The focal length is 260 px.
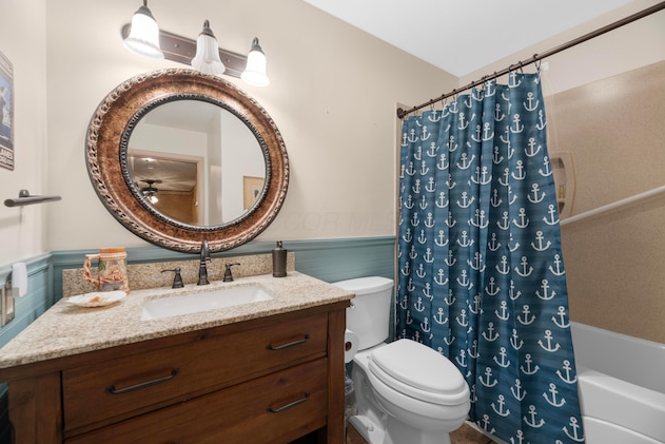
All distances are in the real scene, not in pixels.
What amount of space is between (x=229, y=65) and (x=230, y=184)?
2.06ft

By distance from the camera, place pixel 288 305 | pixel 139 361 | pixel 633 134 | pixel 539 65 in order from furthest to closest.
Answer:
pixel 633 134 > pixel 539 65 > pixel 288 305 > pixel 139 361

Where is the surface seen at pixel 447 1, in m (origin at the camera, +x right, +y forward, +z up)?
(0.71, 1.57, 1.36)

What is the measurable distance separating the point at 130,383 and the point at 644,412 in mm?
1823

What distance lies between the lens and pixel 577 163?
1.84 m

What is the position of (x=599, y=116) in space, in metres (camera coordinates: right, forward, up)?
(1.83, 1.75, 0.72)

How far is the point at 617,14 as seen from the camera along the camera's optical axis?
1627mm

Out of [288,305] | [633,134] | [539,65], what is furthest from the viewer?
[633,134]

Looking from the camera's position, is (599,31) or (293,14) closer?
(599,31)

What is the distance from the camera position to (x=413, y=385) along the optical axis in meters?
1.15

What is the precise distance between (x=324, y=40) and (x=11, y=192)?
171 cm

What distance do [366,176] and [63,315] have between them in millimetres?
1681

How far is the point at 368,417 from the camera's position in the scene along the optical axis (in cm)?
153

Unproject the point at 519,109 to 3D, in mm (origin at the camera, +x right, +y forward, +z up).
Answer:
(986, 1347, 596)

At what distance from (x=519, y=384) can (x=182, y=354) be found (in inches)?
61.5

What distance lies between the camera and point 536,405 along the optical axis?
1.27 m

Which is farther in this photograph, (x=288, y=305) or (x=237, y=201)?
(x=237, y=201)

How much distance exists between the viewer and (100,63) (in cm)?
111

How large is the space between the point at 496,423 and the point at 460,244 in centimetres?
99

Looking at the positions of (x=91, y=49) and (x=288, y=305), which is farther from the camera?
(x=91, y=49)

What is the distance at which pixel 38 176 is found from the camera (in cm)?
96

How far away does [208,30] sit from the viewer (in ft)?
3.79

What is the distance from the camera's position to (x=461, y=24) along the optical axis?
1.76 meters
